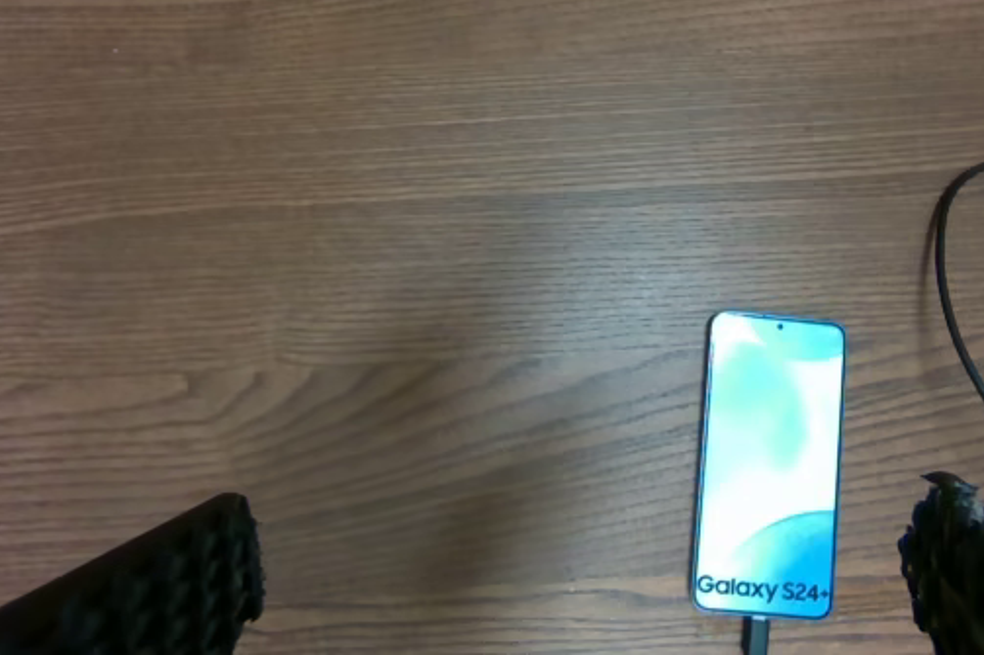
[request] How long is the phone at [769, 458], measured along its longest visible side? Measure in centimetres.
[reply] 15.8 cm.
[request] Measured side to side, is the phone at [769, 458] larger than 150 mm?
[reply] No.
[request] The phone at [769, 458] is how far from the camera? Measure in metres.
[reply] 0.341 m.
